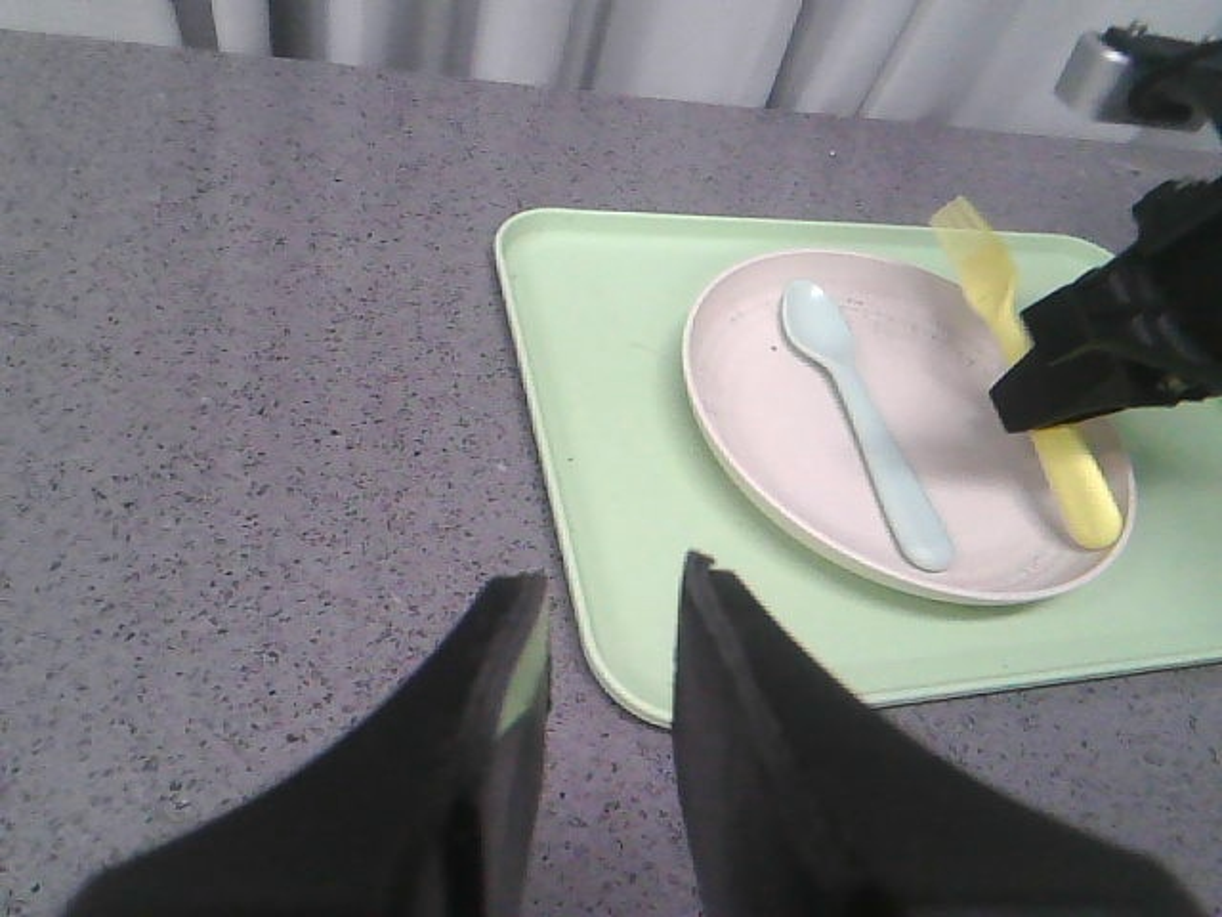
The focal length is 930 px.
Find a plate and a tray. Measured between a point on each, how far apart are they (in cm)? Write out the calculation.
Plate: at (766, 405), depth ≈ 41.1 cm
Tray: at (600, 287), depth ≈ 44.6 cm
Difference across the image ≈ 9.3 cm
Depth difference = 44.6 - 41.1 = 3.5 cm
Total distance = √(difference across the image² + depth difference²) = √(9.3² + 3.5²) = 9.9 cm
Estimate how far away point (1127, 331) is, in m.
0.311
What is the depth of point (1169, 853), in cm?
31.5
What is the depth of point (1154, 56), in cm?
31.3
